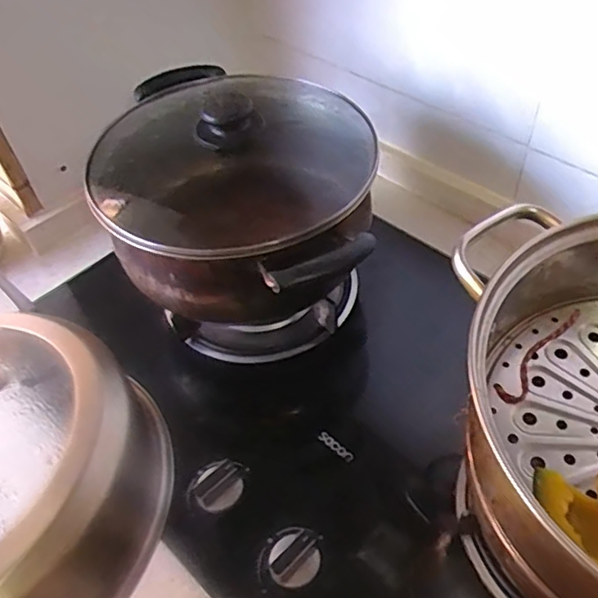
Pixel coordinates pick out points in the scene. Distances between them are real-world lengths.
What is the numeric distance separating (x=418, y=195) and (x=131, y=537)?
0.518 meters

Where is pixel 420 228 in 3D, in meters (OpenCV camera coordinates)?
(0.158, -0.091, 0.733)

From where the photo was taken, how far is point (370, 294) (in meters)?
0.671

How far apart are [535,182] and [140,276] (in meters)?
0.429

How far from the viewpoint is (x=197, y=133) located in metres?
0.493

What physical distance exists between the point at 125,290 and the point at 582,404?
18.94 inches

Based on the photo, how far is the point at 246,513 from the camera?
2.268 feet

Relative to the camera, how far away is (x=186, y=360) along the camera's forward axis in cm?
66.2

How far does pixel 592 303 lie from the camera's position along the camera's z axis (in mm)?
416

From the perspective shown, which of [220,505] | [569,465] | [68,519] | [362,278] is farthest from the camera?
[362,278]

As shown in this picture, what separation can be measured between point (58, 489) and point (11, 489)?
2.6 cm

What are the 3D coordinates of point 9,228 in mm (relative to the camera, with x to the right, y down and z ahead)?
(-341, -83, 697)

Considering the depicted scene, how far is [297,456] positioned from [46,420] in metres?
0.409

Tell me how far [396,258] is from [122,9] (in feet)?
1.290

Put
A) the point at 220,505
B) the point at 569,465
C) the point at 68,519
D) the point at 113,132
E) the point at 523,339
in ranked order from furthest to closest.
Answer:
1. the point at 113,132
2. the point at 220,505
3. the point at 523,339
4. the point at 569,465
5. the point at 68,519

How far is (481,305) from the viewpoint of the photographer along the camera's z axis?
1.084 ft

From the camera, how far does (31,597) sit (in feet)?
0.917

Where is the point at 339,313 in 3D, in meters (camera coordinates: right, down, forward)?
(0.044, 0.016, 0.603)

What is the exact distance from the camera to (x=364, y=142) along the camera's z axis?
0.520 metres

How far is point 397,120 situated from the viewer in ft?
2.409

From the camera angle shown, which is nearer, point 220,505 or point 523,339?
point 523,339

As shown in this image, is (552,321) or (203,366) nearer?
(552,321)

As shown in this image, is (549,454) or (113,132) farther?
(113,132)
